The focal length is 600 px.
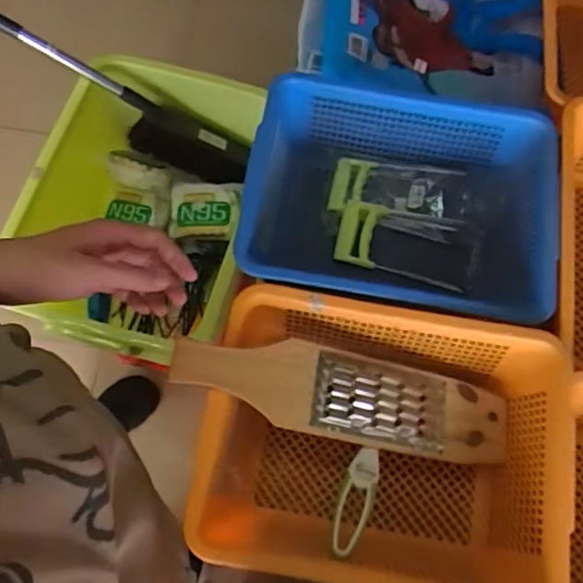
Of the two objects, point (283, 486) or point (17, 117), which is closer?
point (283, 486)

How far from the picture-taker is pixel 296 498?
0.71m

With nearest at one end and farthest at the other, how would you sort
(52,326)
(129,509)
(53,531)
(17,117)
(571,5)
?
(53,531), (129,509), (52,326), (571,5), (17,117)

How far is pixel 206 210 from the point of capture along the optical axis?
118.4 cm

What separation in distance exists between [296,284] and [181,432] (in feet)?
3.15

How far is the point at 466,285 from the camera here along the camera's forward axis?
797 mm

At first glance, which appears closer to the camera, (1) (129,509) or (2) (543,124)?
(1) (129,509)

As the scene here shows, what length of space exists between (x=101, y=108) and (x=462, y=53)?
645 millimetres

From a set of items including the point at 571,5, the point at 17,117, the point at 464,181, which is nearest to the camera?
the point at 464,181

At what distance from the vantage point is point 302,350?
65.1cm

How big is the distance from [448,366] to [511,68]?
45.8 centimetres

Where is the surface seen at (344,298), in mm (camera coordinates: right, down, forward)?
(59, 8, 666)

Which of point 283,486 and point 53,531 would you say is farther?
point 283,486

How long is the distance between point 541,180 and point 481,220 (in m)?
0.09

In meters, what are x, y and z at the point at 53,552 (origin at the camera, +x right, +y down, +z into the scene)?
(-0.141, 0.155, 0.355)

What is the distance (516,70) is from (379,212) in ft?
1.00

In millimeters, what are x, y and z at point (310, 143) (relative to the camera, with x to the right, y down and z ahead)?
(27, -210, 849)

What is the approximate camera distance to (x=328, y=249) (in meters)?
0.82

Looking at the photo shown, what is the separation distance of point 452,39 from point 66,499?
85.5 centimetres

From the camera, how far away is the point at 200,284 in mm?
1182

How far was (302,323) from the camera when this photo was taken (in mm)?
698

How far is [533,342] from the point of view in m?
0.65

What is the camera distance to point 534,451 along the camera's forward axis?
0.65 metres
